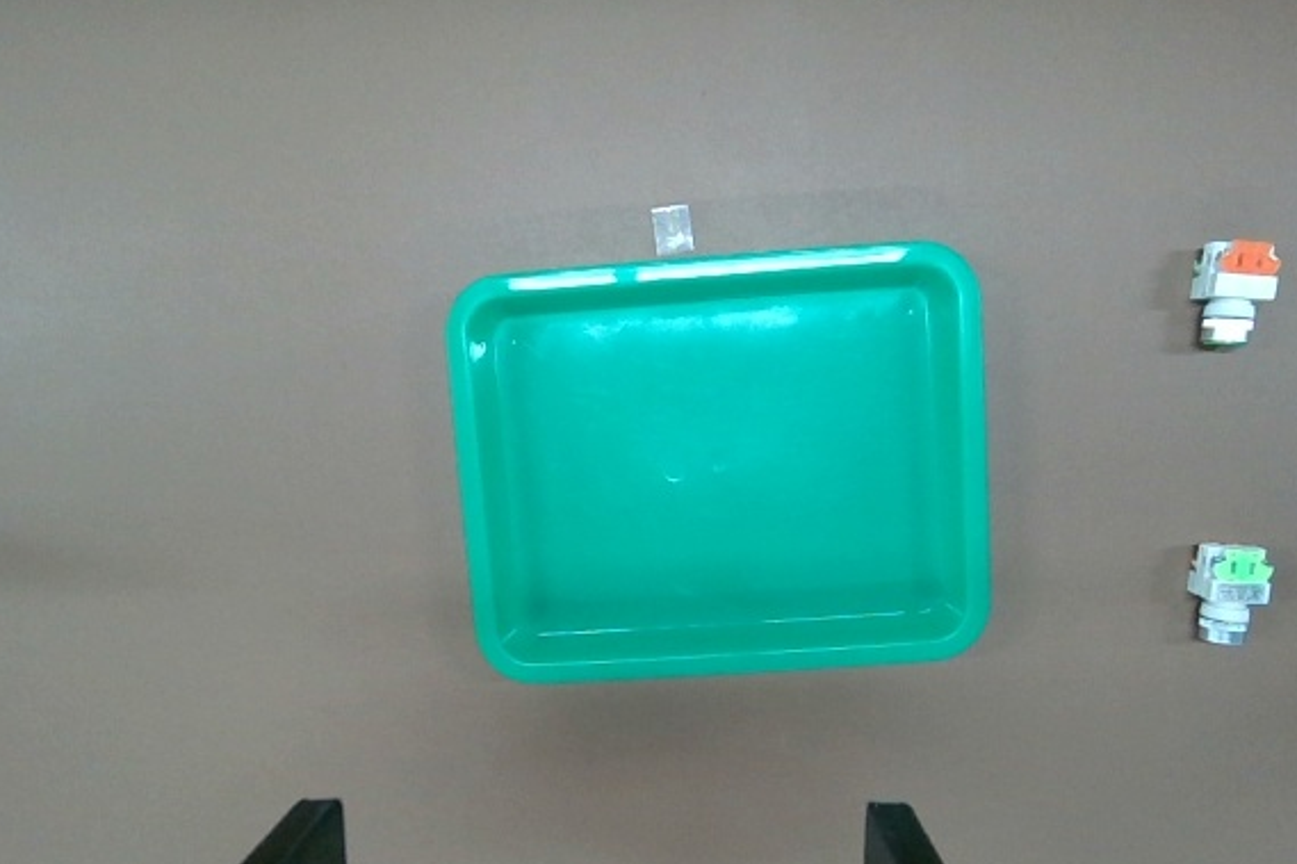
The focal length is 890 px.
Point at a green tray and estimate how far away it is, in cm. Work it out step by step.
Location: (726, 454)
Endpoints: (462, 483), (983, 447)
Size in pixels = sqrt((983 - 462)^2 + (483 - 447)^2) = 522 px
Actual size: about 32.7 cm
Depth = focal length * actual size / size in pixels = 890 * 32.7 / 522 = 55.8 cm
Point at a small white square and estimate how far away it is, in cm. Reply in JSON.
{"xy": [669, 217], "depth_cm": 56.5}
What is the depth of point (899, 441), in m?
0.58
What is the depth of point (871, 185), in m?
0.56
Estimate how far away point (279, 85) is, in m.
0.56
